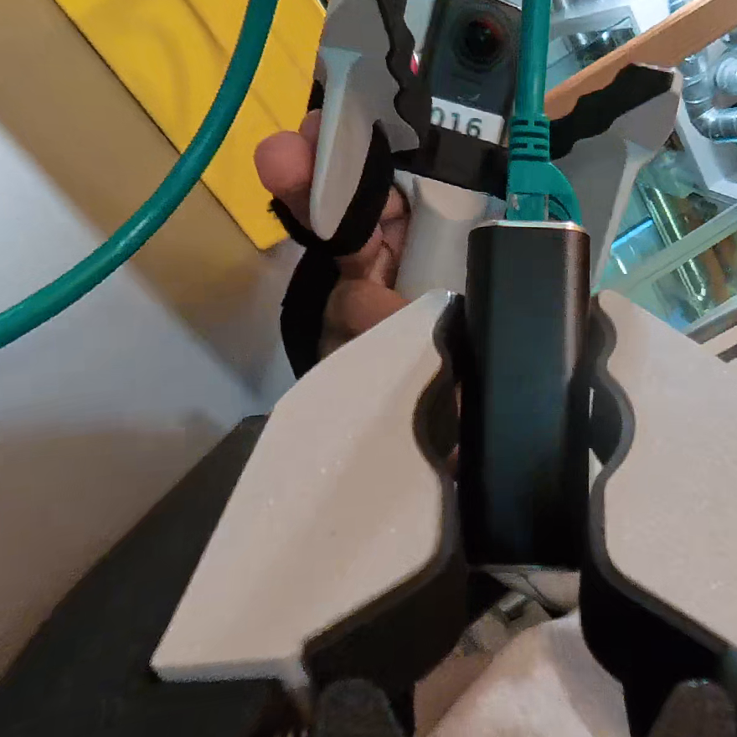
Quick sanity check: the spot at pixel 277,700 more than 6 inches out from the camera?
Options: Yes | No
No
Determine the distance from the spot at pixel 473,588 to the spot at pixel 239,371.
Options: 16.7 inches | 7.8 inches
7.8 inches
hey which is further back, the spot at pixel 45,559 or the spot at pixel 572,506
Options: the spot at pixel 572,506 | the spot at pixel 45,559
the spot at pixel 45,559
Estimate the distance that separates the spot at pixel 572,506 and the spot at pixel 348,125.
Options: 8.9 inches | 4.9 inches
4.9 inches
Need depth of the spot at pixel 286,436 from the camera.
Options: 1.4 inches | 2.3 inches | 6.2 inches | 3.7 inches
3.7 inches
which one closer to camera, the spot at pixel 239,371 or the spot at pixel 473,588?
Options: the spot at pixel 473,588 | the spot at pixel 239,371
the spot at pixel 239,371
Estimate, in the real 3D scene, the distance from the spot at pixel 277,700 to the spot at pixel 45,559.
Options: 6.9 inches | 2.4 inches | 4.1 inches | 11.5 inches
4.1 inches
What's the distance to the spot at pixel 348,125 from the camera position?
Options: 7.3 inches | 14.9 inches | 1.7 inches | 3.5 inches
7.3 inches
